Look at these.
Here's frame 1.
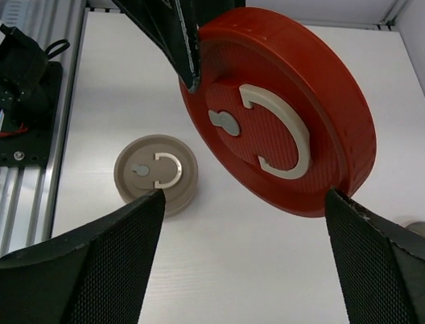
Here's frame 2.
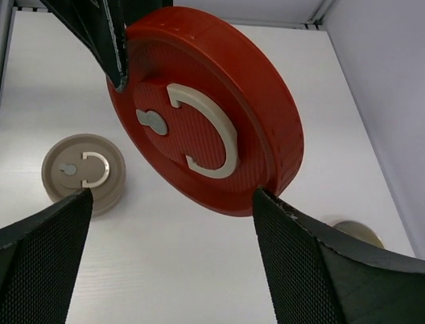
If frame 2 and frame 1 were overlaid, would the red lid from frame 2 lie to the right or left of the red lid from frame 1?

left

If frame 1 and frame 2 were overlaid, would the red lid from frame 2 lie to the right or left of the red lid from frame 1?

left

